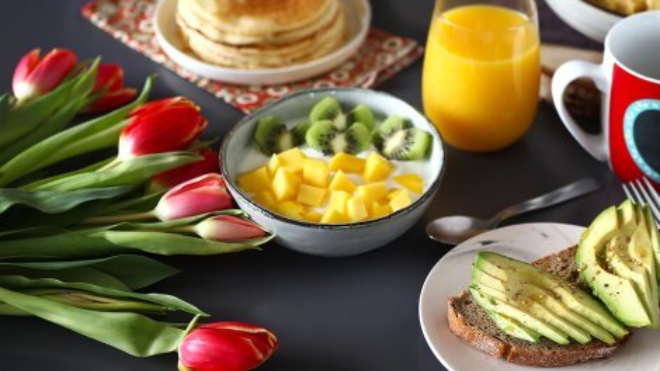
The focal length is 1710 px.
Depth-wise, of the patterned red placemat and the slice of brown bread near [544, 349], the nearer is the slice of brown bread.
